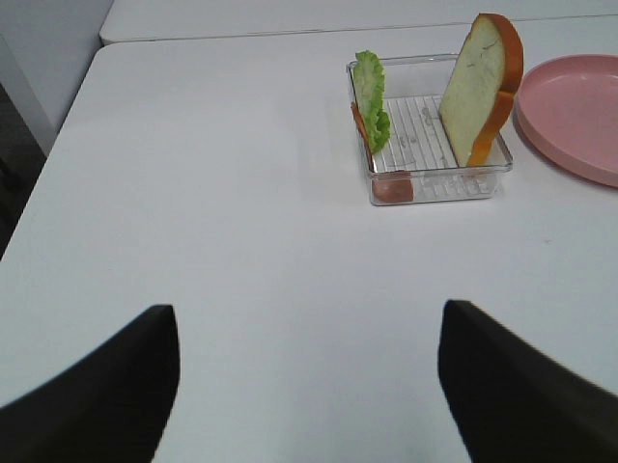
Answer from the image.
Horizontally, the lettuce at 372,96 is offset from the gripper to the right.
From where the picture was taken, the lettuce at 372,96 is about 48.3 cm away.
